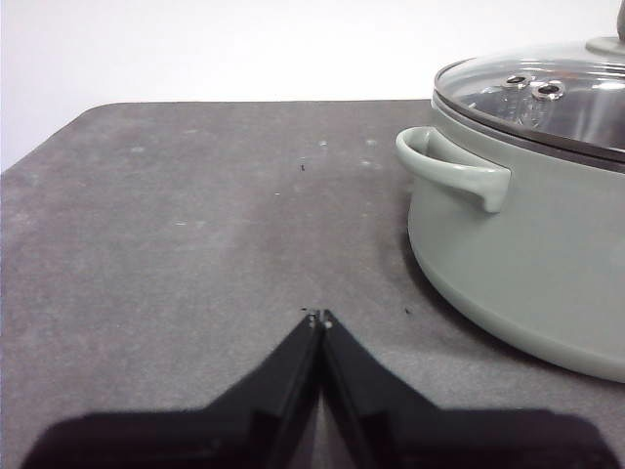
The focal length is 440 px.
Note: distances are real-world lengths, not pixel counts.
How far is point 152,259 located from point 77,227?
0.330 ft

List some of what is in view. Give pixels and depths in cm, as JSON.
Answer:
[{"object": "steamer", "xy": [527, 265], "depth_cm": 24.0}, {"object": "bare dark counter", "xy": [196, 245], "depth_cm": 38.1}]

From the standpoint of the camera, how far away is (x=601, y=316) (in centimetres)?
22.3

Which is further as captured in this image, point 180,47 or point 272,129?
point 180,47

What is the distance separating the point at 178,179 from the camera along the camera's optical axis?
494 millimetres

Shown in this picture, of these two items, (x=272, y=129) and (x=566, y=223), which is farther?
(x=272, y=129)

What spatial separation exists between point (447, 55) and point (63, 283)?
2.173 feet

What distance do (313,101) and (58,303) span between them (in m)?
0.537

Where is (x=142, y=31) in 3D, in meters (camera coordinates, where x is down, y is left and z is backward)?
(-0.318, 0.278, -0.696)

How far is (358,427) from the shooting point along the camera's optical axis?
73 millimetres

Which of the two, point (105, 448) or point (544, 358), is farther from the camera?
point (544, 358)

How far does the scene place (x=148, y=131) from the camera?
0.630 meters

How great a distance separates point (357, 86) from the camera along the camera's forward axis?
0.762 meters

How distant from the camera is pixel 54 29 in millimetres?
687

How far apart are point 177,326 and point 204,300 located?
2.9 cm

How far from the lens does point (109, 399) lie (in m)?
0.252

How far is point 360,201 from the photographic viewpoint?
0.446 meters

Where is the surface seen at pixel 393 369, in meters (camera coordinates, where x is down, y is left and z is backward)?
(0.081, -0.044, -0.266)
